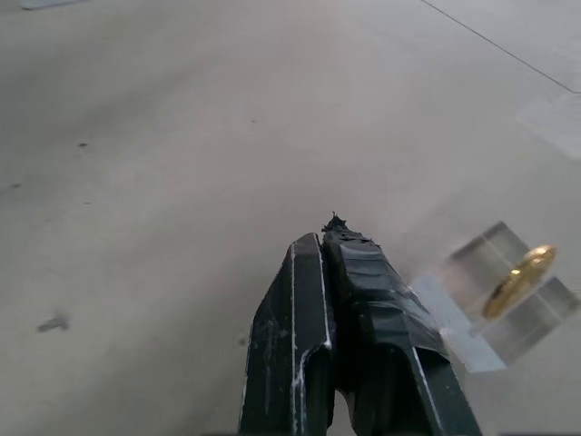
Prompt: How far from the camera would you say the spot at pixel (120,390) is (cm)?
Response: about 9.1 cm

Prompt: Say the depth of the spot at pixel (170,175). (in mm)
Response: about 126 mm

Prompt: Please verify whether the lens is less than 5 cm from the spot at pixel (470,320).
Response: nope

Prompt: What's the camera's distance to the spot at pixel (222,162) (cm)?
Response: about 13.0 cm

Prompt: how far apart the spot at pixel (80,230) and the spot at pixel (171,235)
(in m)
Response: about 0.029 m

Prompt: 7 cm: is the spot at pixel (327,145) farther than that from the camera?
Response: yep

